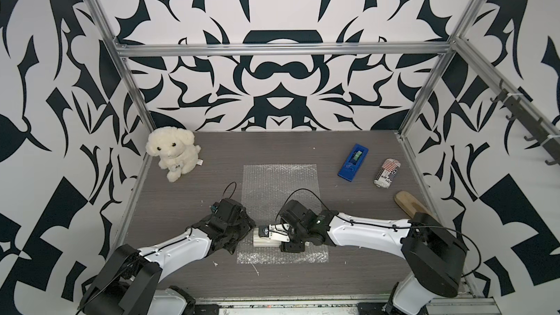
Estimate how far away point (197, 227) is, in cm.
65.1
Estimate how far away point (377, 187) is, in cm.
102.8
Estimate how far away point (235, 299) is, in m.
0.808
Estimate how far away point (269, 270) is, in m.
0.848
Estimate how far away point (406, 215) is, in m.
0.966
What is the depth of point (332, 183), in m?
1.052
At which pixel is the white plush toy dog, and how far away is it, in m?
(175, 148), 0.945 m
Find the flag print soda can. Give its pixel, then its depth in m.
(384, 177), 1.029 m
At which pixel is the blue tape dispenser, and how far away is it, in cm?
(353, 162), 105.5 cm
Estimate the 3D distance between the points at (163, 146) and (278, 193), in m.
0.458
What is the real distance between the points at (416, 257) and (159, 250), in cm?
46.1
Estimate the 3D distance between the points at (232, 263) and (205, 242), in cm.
29.2
